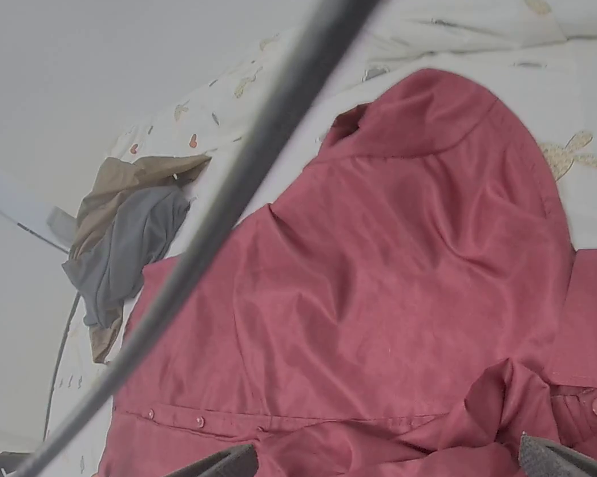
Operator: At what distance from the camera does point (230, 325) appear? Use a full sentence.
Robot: Relative to the camera, point (230, 325) sits at a depth of 29.8cm.
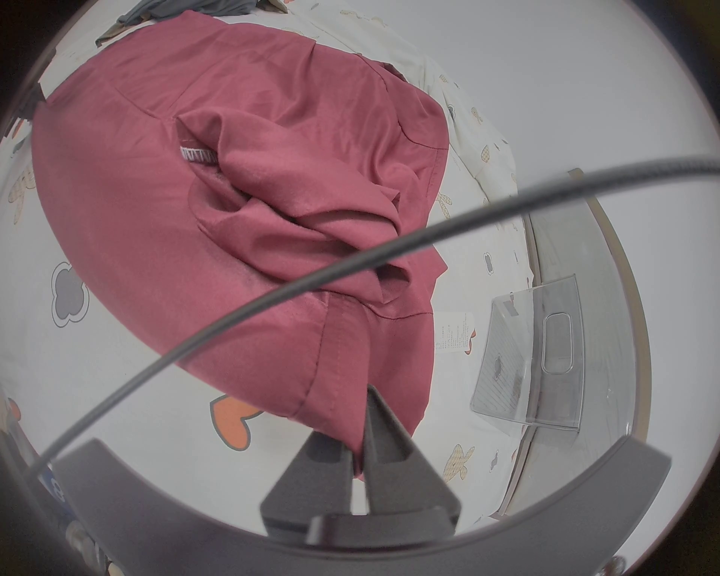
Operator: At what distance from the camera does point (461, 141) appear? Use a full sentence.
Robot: Relative to the camera, point (461, 141) sits at a depth of 35.7cm.
